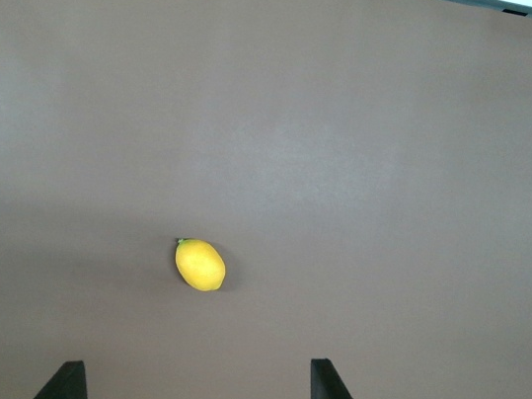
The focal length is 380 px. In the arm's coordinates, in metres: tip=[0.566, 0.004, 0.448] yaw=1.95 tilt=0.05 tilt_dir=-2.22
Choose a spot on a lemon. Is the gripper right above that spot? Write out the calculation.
Lemon: pixel (198, 261)
Going straight down, the gripper lands at: (221, 241)
Error right in the image ≈ -0.032 m
Error up in the image ≈ -0.022 m
Image right, in the arm's axes = (cos(yaw), sin(yaw)) = (cos(1.95), sin(1.95)) = (-0.370, 0.929)
Image up, in the arm's axes = (-sin(yaw), cos(yaw)) = (-0.929, -0.370)
Move = error right × image right + error up × image up = -0.032 × (-0.370, 0.929) + (-0.022) × (-0.929, -0.370) = (0.032, -0.022) m
Target = tip + move = (0.566, 0.004) + (0.032, -0.022) = (0.598, -0.018) m
Distance to move = √(0.032² + (-0.022)²) = 0.039 m
Lined up (within 0.02 m)? 0.039 ≥ 0.02, so no
